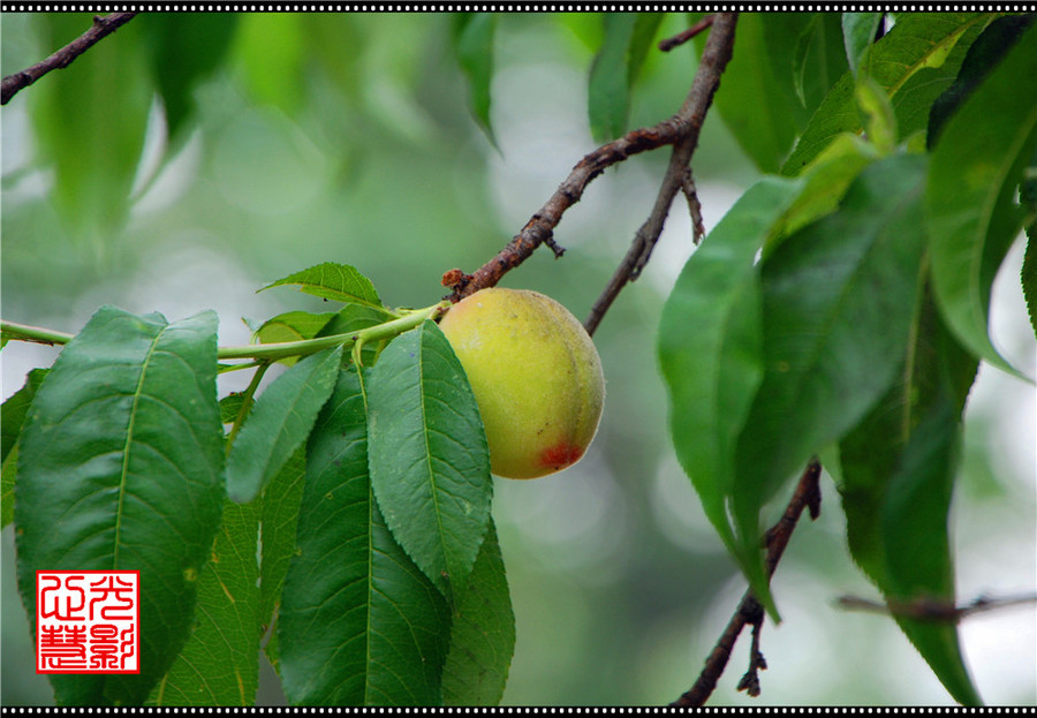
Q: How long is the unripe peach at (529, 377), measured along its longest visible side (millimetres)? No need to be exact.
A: 49
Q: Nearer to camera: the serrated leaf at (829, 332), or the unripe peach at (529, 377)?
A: serrated leaf
